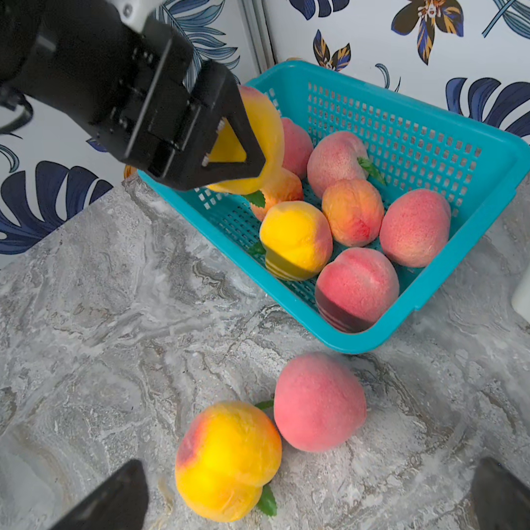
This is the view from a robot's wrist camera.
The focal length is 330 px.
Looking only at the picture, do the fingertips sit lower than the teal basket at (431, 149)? Yes.
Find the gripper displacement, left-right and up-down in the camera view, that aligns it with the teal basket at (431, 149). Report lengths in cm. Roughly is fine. 13 centimeters right and 5 centimeters up to line up with the teal basket.
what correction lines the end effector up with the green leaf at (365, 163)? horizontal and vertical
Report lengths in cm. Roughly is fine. Move the gripper 6 centimeters right and 4 centimeters up.
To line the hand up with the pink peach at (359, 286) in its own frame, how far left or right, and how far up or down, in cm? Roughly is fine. The alignment correction needed for the pink peach at (359, 286) in the tool frame is 4 centimeters right and 4 centimeters down.
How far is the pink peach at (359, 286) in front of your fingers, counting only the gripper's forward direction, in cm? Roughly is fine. Looks like 20 centimeters.
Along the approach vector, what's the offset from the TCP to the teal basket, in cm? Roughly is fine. Approximately 33 centimeters.
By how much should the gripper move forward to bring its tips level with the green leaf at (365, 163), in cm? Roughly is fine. 37 centimeters ahead.
